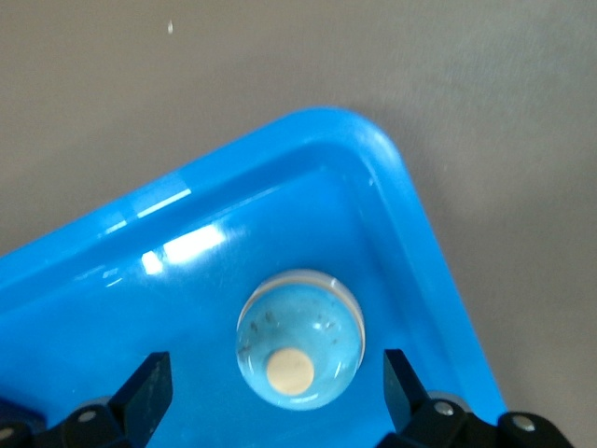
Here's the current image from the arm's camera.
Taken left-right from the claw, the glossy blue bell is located 0.01 m to the right.
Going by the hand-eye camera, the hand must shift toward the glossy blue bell up.
